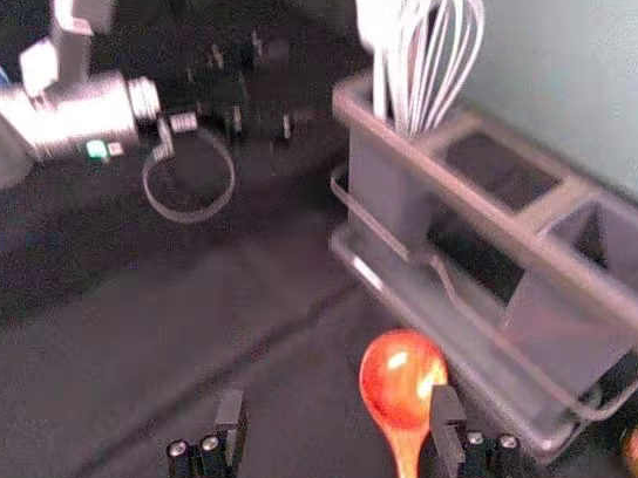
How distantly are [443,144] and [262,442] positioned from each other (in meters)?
0.231

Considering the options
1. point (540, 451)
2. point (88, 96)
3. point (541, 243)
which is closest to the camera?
point (541, 243)

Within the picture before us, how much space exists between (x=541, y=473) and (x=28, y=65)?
44.7cm

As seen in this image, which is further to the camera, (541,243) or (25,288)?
(25,288)

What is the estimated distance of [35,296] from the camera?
0.394 meters

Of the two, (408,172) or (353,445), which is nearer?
(408,172)

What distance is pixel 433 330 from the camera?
355 millimetres

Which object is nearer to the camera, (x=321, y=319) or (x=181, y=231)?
(x=321, y=319)

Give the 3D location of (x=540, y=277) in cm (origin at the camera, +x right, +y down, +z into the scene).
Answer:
(11.5, 2.0, 24.2)

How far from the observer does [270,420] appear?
0.329 metres

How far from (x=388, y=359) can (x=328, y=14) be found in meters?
0.755

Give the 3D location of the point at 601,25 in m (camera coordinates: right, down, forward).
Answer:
(0.420, -0.319, 0.688)

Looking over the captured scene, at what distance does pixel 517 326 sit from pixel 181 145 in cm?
40.0

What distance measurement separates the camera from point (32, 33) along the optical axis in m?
0.670

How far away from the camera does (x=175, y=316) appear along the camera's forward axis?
38.3 cm

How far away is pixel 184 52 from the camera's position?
2.250 ft

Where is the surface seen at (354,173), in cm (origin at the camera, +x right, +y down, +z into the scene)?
(2.7, -4.9, 34.7)

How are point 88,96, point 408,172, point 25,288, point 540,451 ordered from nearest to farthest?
point 408,172, point 540,451, point 88,96, point 25,288

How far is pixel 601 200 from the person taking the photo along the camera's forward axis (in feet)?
0.784

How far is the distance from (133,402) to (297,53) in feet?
1.714

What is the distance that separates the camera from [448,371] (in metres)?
0.344

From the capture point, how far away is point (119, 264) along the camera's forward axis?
1.365 ft

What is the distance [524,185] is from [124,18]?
0.708 m
